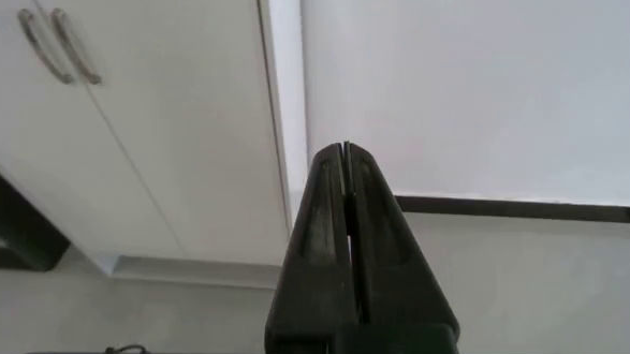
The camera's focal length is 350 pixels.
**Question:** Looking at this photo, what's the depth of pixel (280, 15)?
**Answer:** 56.6 cm

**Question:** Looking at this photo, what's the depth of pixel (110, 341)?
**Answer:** 90.9 cm

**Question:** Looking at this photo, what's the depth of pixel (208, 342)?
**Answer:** 90.8 cm

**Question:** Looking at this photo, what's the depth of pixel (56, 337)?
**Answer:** 91.2 cm

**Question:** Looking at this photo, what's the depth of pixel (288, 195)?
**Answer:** 81.4 cm

